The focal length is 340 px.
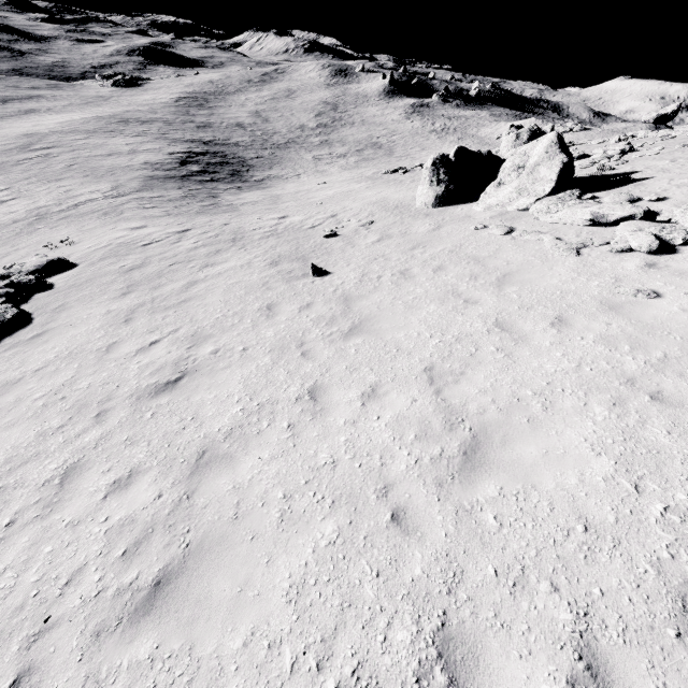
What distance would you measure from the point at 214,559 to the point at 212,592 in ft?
1.21

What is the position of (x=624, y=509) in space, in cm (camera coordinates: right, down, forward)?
(318, 187, 391)

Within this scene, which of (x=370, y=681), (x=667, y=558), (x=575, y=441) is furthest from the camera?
(x=575, y=441)

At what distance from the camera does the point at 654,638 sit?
118 inches

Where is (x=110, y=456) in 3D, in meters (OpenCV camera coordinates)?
(-3.96, 1.90, 5.83)

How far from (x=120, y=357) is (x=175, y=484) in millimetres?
4699

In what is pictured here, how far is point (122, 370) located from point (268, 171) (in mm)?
38588

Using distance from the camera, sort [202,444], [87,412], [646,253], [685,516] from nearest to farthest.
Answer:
[685,516] < [202,444] < [87,412] < [646,253]

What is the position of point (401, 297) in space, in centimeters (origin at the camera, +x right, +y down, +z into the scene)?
(155, -126, 930)

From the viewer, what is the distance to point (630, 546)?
11.8 feet

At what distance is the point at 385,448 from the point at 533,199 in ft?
42.7

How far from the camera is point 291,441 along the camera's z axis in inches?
220

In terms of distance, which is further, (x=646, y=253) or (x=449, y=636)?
(x=646, y=253)

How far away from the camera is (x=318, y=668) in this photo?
10.6ft

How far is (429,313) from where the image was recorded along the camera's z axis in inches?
328

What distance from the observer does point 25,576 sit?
4.32 metres

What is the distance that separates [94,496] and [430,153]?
55851 millimetres

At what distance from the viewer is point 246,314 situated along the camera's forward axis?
961 centimetres

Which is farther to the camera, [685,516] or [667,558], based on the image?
[685,516]

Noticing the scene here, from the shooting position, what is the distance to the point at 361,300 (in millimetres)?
9539

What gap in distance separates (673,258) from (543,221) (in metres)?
4.57

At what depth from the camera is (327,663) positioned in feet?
10.7
